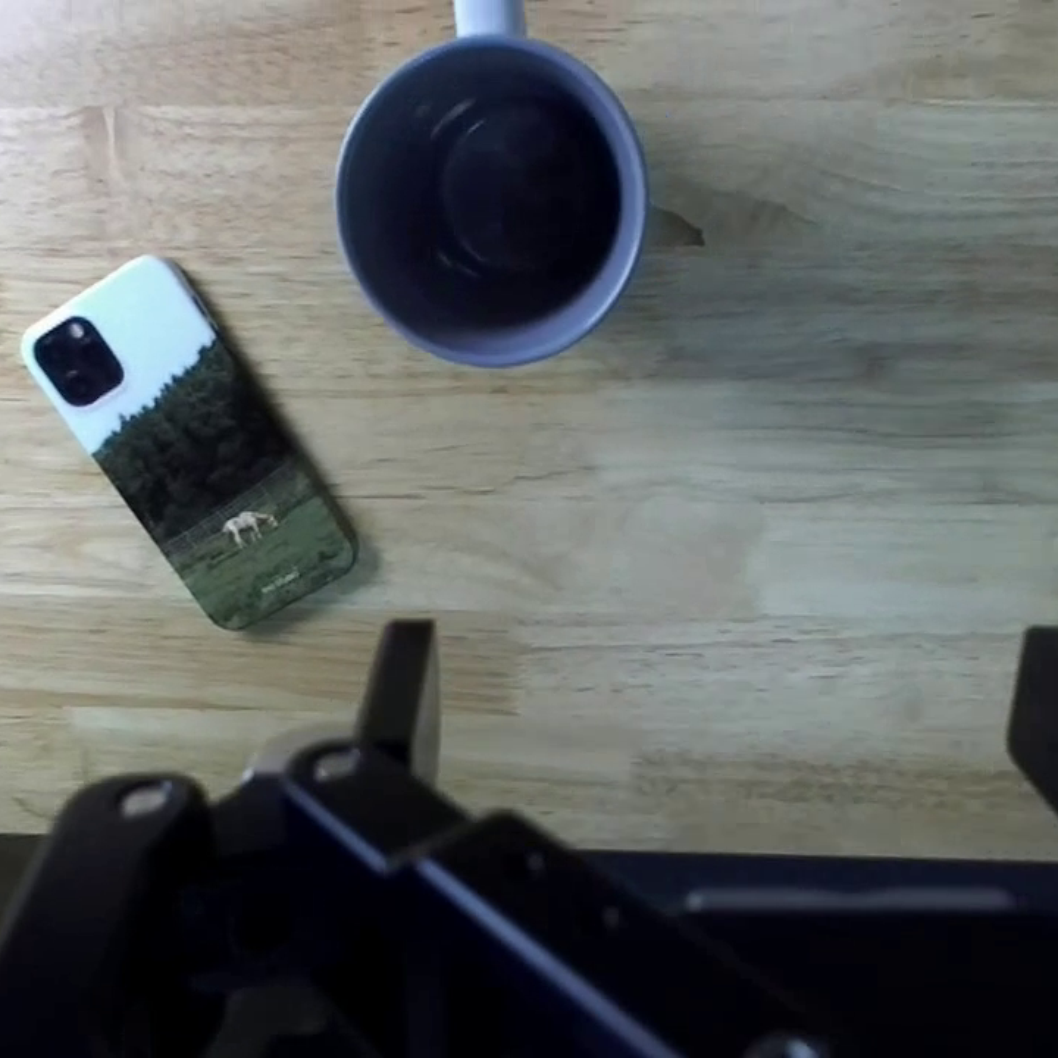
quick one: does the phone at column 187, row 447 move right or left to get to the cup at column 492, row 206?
right
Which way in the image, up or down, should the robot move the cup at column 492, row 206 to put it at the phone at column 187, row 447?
down
